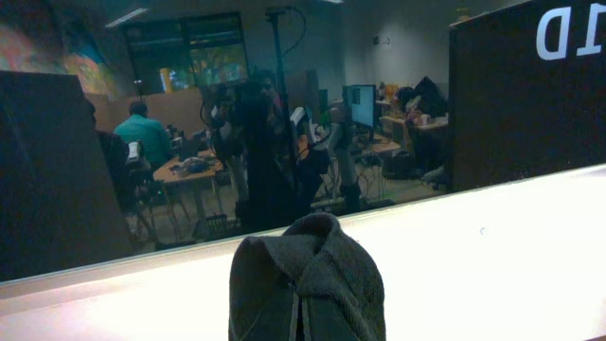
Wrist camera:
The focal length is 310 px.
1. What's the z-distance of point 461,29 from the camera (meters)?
0.499 meters.
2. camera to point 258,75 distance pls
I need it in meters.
0.472 meters.
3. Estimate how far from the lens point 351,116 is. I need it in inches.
20.2 inches.
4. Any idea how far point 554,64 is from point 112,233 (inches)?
32.2 inches.
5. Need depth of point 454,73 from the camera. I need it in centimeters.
51.8 centimeters.
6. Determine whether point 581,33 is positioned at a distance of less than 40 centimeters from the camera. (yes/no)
No.
